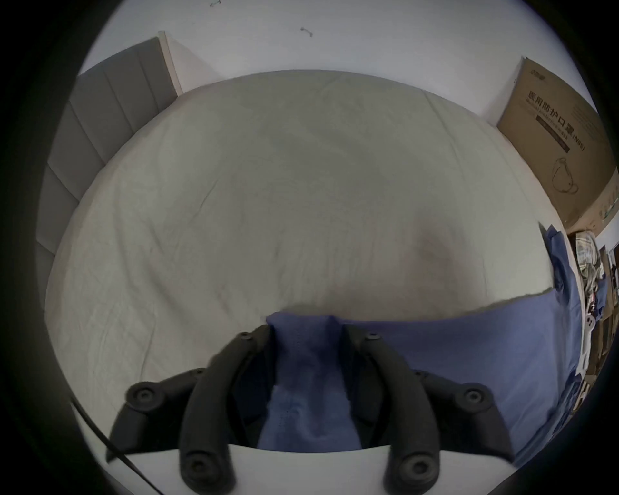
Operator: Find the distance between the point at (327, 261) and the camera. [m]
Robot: 0.128 m
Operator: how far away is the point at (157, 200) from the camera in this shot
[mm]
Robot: 161 mm
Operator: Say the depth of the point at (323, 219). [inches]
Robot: 5.6 in
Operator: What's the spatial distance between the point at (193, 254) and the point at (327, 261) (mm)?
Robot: 108 mm
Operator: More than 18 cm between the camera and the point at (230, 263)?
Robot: No
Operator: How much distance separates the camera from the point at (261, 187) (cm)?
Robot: 16.1 cm
